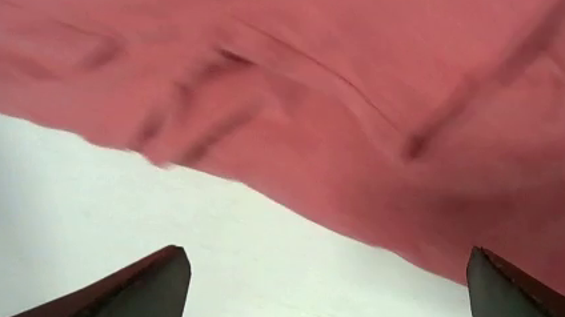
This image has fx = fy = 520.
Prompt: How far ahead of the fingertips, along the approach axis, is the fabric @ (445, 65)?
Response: 0.101 m.

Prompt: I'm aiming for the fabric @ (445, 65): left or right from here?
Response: Right.

